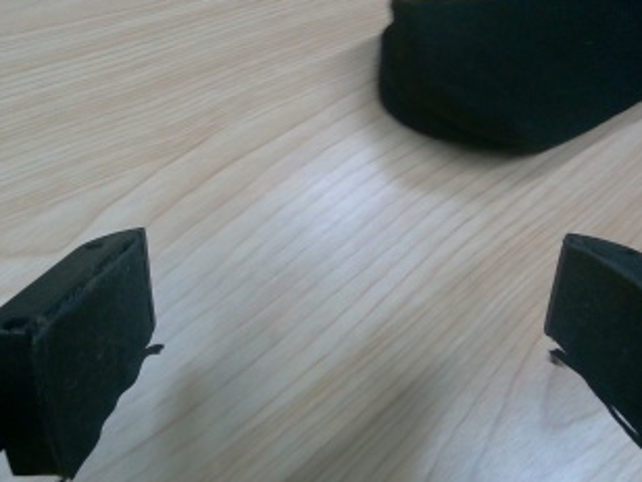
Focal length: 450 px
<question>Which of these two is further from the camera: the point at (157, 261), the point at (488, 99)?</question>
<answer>The point at (488, 99) lies farther out.</answer>
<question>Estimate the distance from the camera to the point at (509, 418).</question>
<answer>Estimated at 11.8 cm.</answer>
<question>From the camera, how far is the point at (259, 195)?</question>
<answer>The depth is 14.4 cm.</answer>
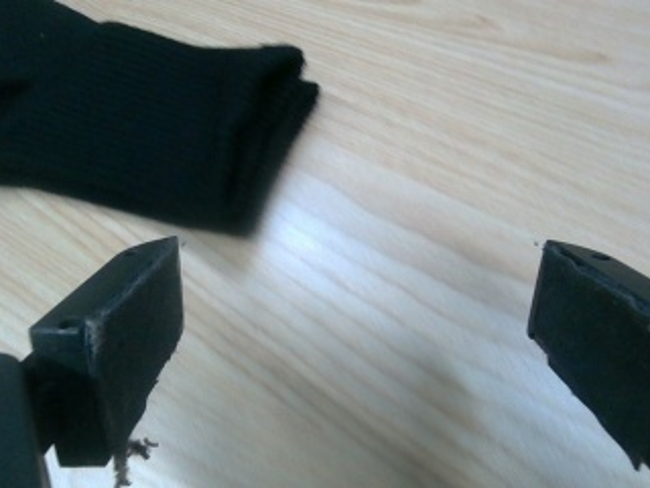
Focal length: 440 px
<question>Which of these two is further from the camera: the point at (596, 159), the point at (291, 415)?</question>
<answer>The point at (596, 159) lies farther out.</answer>
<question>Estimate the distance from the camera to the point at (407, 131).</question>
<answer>Estimated at 16.7 cm.</answer>
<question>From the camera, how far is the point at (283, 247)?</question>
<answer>The depth is 14.6 cm.</answer>
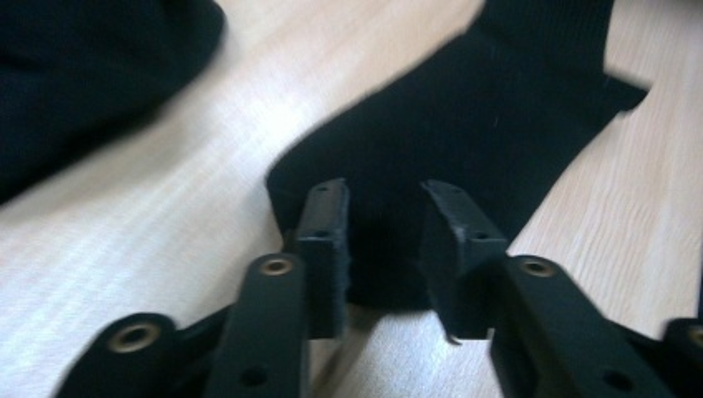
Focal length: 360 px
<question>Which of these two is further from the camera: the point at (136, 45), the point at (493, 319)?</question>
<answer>The point at (136, 45) lies farther out.</answer>
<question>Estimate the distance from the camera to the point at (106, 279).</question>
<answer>Estimated at 10.3 cm.</answer>
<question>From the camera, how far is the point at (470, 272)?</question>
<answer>The depth is 7.2 cm.</answer>
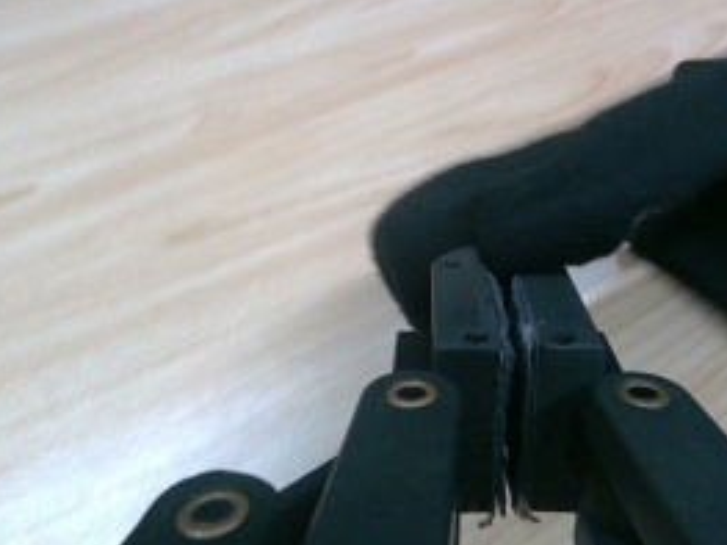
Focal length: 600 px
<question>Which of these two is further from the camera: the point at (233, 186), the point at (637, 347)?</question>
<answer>The point at (233, 186) lies farther out.</answer>
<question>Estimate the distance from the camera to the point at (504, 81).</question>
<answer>Estimated at 27.9 cm.</answer>
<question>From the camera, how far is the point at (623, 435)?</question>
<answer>The depth is 6.3 cm.</answer>
